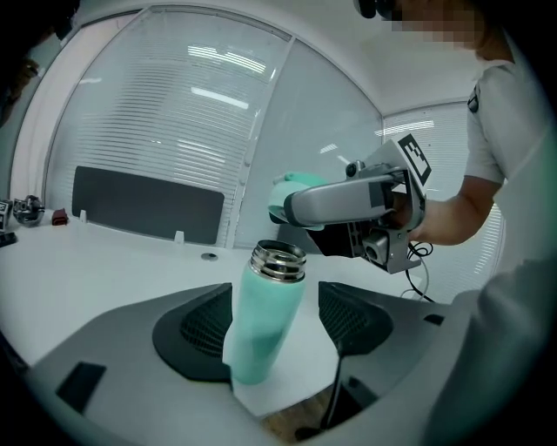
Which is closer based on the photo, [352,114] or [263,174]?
[263,174]

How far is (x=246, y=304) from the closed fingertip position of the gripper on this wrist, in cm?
4.2

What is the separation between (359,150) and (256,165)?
93.5 cm

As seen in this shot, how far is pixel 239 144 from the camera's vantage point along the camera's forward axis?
0.57 metres

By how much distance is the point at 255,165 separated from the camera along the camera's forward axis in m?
0.62

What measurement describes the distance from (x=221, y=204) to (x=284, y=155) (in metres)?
0.42

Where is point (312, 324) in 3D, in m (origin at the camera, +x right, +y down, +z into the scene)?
(0.087, 0.256, 0.266)

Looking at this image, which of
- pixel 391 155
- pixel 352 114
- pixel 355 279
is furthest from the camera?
pixel 352 114

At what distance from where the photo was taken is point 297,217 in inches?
3.32

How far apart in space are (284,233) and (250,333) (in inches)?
24.53

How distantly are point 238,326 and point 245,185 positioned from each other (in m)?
0.58

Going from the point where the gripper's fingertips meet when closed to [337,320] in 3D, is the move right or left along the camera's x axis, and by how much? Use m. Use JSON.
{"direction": "right", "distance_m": 0.029}

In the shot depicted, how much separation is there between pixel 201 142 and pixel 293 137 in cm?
48.6

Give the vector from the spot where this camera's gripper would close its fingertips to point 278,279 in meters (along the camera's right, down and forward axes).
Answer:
(-0.007, -0.006, -0.010)

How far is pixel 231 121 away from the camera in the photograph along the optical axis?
1.724 feet

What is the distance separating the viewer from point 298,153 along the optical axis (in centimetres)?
70.6

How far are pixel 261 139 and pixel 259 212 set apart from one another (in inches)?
14.70

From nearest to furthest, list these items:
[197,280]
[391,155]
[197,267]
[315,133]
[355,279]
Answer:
[391,155], [197,280], [197,267], [355,279], [315,133]

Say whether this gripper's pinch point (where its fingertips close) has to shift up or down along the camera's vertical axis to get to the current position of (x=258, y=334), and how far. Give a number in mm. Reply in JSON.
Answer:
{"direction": "down", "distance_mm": 56}

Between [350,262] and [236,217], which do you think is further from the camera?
[350,262]

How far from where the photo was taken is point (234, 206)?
23.85 inches

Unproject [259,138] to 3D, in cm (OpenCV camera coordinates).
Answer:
(-8.9, -41.6, 60.2)

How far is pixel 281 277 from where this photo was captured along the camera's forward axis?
0.330 ft

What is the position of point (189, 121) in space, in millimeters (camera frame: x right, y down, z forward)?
(-399, -448, 446)

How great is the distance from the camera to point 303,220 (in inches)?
3.30

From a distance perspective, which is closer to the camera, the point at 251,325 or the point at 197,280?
the point at 251,325

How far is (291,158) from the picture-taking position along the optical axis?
693 millimetres
